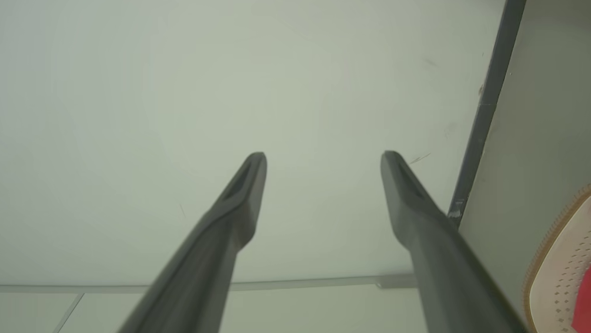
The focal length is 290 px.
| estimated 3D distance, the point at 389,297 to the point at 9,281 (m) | 1.215 |
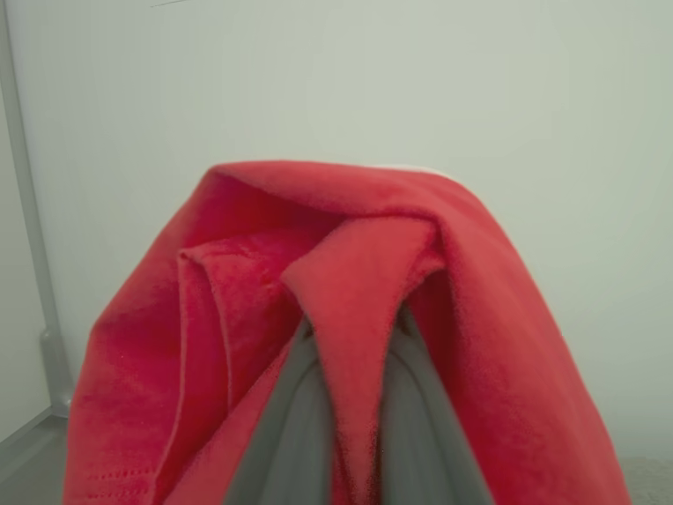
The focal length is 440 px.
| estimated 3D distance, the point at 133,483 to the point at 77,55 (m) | 0.840 |
